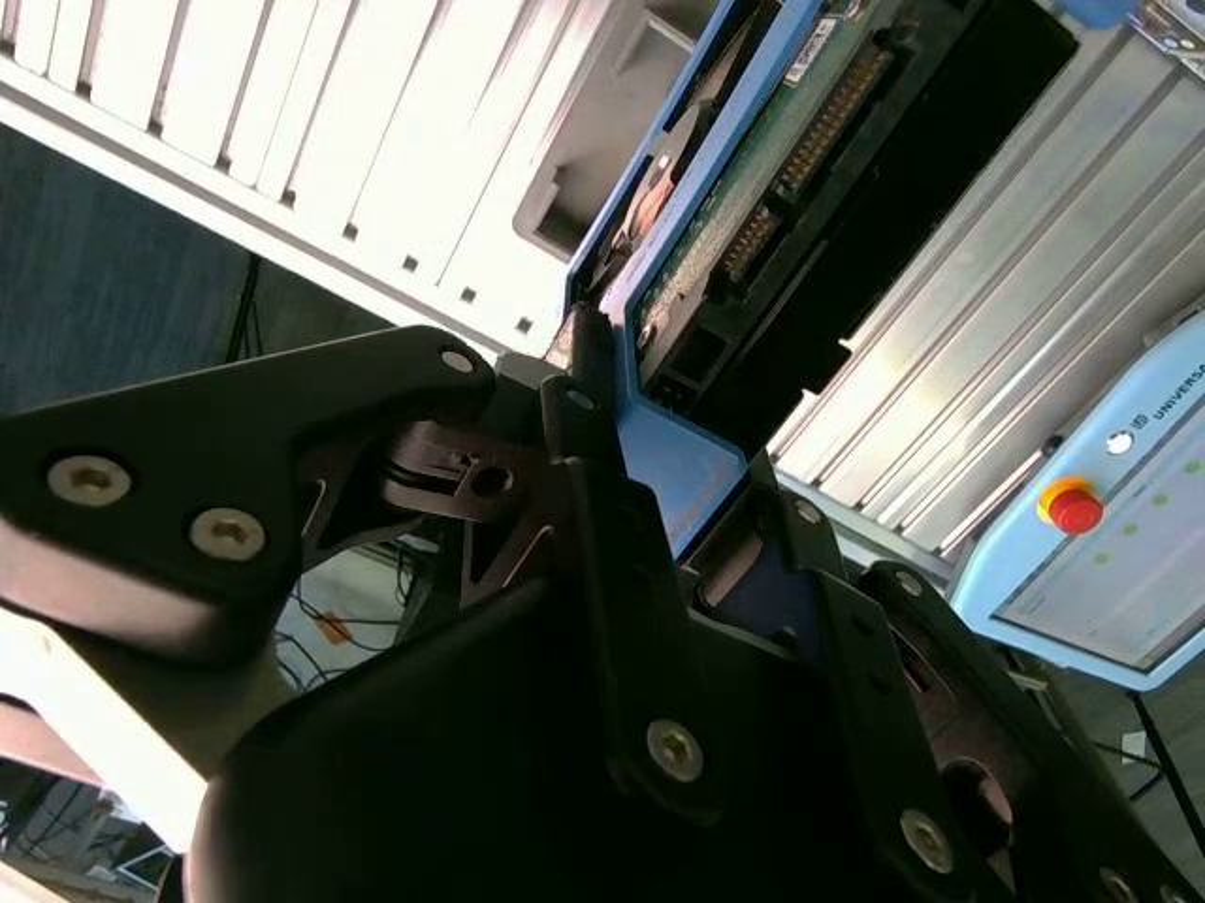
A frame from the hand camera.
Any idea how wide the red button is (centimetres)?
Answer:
3.6 centimetres
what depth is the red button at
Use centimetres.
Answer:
47.5 centimetres
